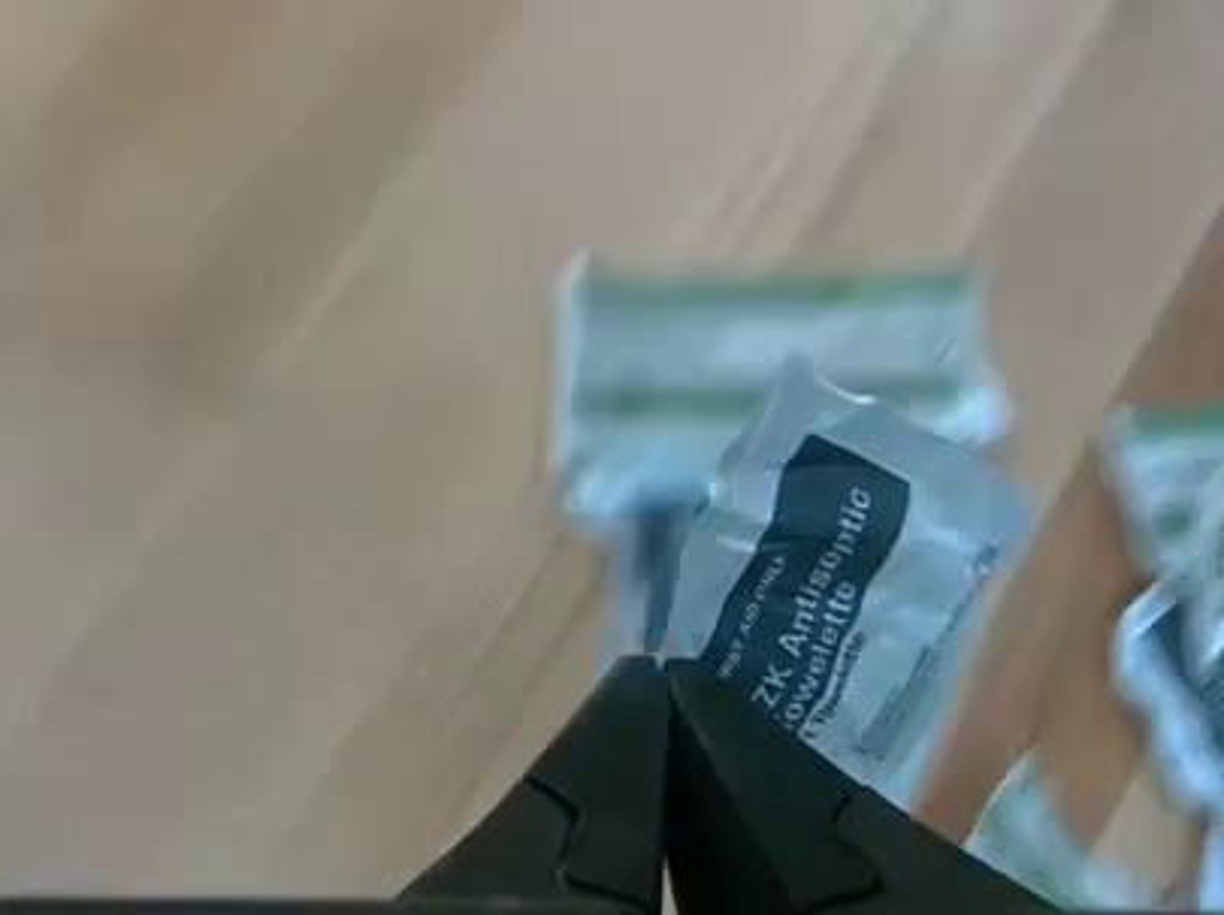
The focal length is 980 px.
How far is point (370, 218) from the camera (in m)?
0.17
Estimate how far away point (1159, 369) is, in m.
0.20
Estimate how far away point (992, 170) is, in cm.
19.9
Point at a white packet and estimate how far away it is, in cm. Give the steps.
Pixel: (862, 523)
Endpoints: (703, 510), (966, 641)
Size in the image = sqrt((966 - 703)**2 + (641 - 510)**2) = 294 px
Real size ~ 5.8 cm
Distance from the camera = focal length * real size / size in the image = 980 * 5.8 / 294 = 19.3 cm
